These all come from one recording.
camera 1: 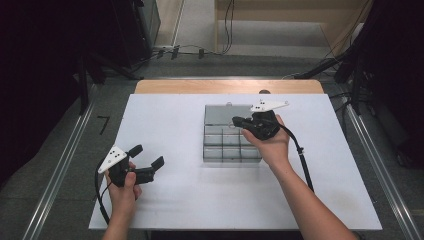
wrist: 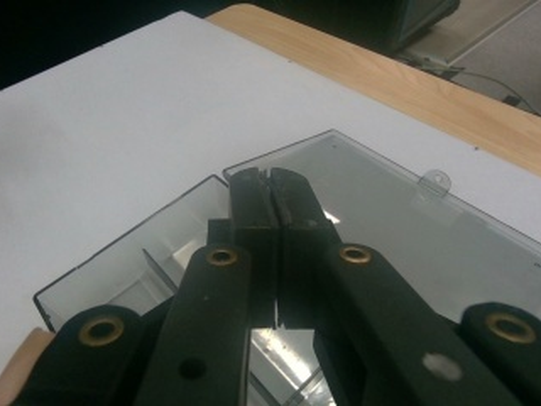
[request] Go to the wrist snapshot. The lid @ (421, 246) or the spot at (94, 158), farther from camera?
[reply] The spot at (94, 158) lies farther out.
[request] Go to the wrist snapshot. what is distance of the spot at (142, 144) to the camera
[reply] Maybe 31.7 cm.
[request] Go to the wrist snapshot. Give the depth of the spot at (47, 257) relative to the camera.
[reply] It's about 24.4 cm away.
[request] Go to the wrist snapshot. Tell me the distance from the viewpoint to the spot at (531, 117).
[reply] About 35.9 cm.
